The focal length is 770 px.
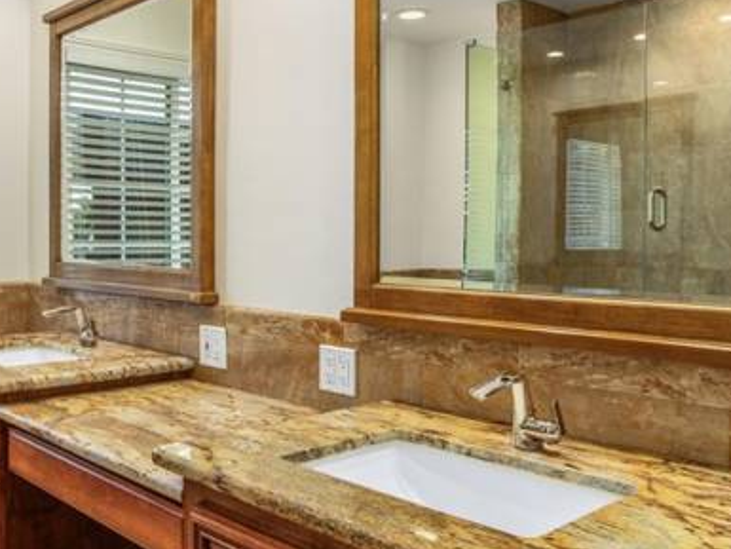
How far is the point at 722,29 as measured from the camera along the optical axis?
4.44 feet

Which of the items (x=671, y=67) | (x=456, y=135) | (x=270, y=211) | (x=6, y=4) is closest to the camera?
(x=671, y=67)

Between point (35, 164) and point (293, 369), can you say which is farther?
point (35, 164)

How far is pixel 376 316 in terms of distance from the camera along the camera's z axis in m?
1.81

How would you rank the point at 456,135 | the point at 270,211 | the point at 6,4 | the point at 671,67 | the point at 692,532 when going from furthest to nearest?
1. the point at 6,4
2. the point at 270,211
3. the point at 456,135
4. the point at 671,67
5. the point at 692,532

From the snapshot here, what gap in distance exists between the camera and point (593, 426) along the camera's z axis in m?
1.51

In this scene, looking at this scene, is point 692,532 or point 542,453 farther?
point 542,453

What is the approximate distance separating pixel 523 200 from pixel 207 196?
1.05 meters

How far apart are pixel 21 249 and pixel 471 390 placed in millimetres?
2365

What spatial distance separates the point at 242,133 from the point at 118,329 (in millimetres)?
938

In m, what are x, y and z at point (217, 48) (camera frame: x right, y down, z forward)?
(-0.45, -0.69, 2.29)

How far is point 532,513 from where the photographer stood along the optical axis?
1376mm

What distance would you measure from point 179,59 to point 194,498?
154cm

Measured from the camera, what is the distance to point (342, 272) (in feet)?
6.42

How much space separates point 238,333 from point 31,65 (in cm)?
181

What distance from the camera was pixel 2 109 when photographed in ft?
10.3

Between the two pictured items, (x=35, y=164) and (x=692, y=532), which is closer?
(x=692, y=532)

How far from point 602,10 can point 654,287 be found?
52 cm

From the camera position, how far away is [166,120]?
8.12ft

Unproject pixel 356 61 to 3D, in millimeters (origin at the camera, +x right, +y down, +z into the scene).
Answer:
(-29, -519, 1878)

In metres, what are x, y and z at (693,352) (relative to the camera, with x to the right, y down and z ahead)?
(0.54, 0.13, 1.36)

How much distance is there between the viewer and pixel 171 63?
2441mm

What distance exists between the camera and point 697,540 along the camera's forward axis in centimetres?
104
